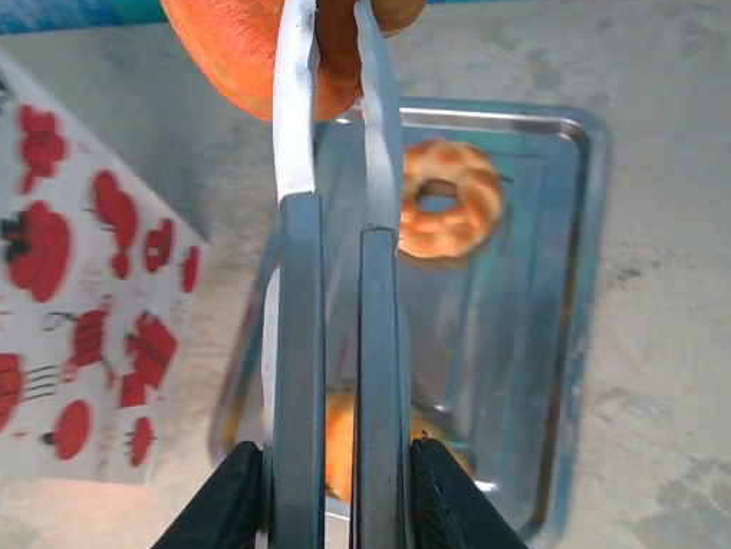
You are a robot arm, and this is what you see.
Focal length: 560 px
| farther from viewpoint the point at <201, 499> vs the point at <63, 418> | point at <63, 418> |
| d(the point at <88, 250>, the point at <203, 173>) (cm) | 20.4 |
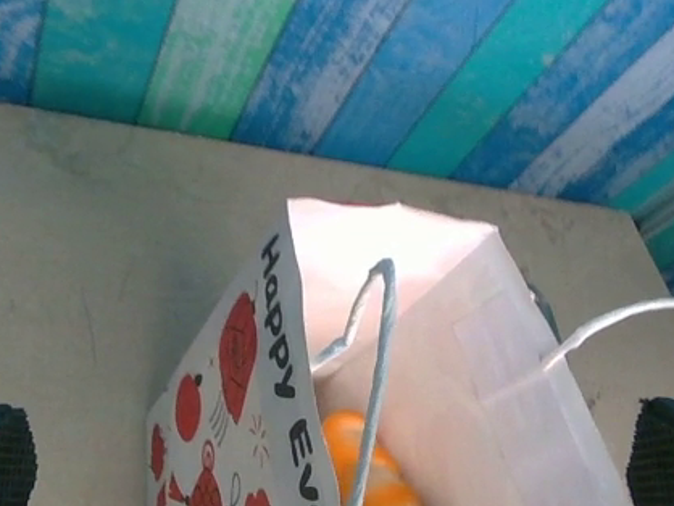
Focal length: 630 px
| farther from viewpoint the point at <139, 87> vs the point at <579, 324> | point at <579, 324> |
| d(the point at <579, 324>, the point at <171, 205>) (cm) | 47.3 |
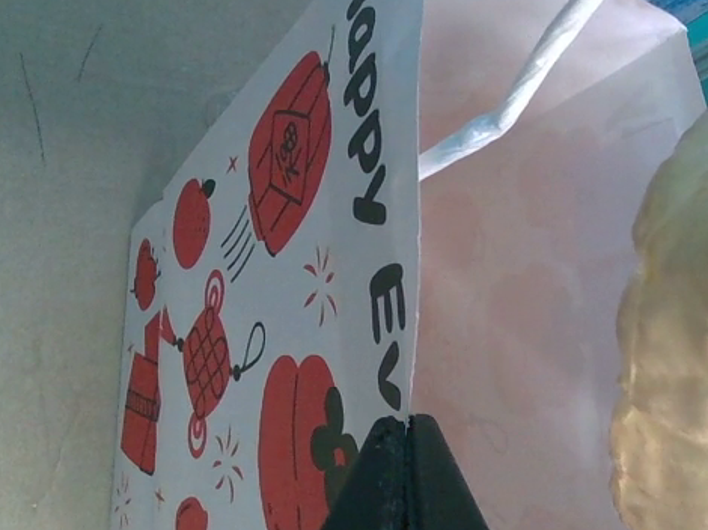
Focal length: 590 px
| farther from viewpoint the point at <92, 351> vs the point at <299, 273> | point at <92, 351> |
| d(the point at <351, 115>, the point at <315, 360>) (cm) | 5.9 |
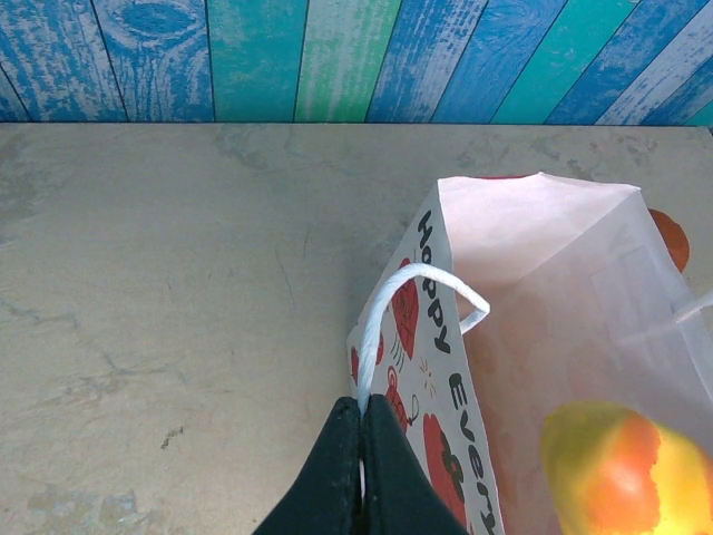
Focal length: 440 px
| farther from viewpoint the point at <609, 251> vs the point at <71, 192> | point at <71, 192> |
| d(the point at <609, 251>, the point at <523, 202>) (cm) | 5.8 |
